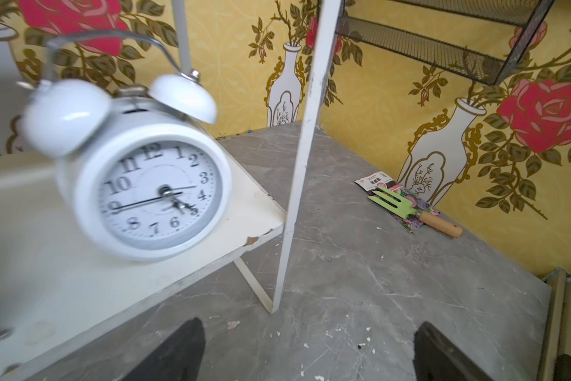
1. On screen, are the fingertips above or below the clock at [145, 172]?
below
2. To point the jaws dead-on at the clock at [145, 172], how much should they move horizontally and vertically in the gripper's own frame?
8.8cm to the left, 4.3cm up
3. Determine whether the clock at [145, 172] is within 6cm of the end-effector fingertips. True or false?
false
